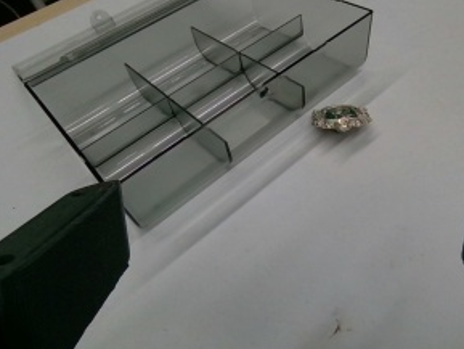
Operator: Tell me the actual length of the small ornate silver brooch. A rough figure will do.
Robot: 3 centimeters
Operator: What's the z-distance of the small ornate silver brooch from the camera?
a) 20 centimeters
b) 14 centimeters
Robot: a
